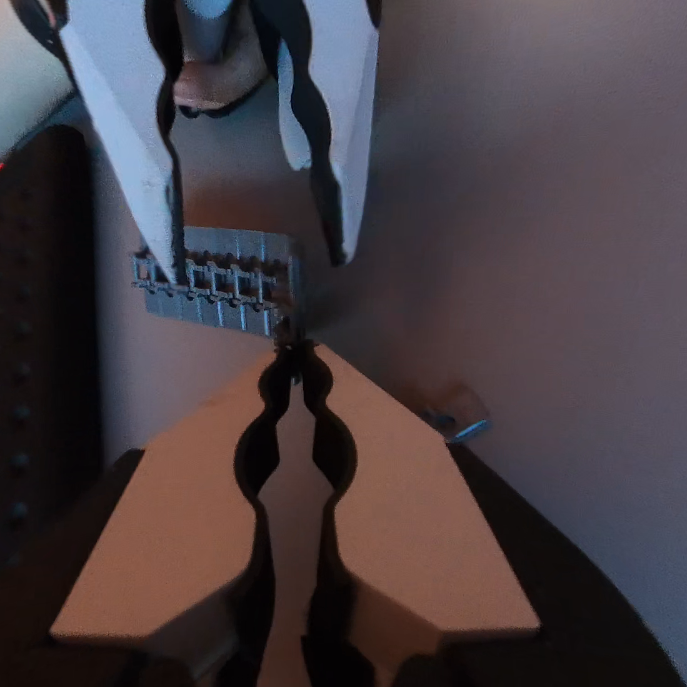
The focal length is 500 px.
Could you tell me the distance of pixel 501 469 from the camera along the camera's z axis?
0.468 ft

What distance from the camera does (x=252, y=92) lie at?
9.59 inches

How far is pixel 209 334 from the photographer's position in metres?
0.206

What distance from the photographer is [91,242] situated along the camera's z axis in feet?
0.847

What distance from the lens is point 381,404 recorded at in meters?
0.108

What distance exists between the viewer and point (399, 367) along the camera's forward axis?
16.6cm

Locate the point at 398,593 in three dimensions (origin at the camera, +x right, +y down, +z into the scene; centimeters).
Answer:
(0.7, 3.5, 6.6)

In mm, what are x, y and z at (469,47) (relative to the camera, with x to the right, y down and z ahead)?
(43, -104, 198)

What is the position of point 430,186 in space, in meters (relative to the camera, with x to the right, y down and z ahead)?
(0.028, -0.052, 0.185)

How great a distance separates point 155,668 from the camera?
54 millimetres

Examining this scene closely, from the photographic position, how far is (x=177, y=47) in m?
0.159

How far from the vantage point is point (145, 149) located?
12.4 centimetres
